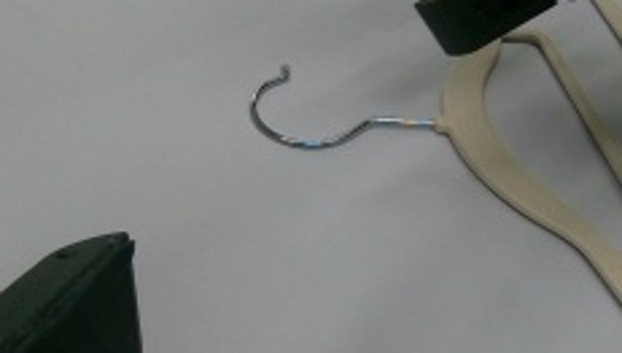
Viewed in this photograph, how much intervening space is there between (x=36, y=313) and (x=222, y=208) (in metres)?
0.135

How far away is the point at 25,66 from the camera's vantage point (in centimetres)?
25.6

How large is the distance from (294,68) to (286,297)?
0.125 metres

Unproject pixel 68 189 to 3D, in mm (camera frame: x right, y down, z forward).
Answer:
(-84, 5, 206)

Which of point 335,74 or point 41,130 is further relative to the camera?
point 335,74

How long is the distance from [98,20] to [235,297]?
17.3cm

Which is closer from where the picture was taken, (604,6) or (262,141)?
(262,141)

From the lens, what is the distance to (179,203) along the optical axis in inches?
8.10

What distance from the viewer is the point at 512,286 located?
19.0 centimetres

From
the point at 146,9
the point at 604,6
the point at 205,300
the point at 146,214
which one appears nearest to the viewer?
the point at 205,300

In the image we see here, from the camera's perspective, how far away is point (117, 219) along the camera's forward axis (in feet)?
0.650

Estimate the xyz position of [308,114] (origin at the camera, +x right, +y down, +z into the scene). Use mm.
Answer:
(-1, -25, 247)

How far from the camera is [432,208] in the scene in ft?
0.699

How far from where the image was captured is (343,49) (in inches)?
11.25

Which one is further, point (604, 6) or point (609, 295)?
point (604, 6)

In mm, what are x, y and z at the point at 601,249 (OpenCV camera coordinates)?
(102, 25, 200)

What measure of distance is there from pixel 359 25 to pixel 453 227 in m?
0.137

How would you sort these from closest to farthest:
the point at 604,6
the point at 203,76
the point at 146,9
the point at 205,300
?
the point at 205,300
the point at 203,76
the point at 146,9
the point at 604,6

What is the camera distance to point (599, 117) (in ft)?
0.854

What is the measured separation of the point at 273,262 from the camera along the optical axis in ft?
0.623

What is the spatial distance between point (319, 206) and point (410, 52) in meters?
0.116

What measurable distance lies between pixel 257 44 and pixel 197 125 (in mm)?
64

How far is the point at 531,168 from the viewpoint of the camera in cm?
23.4
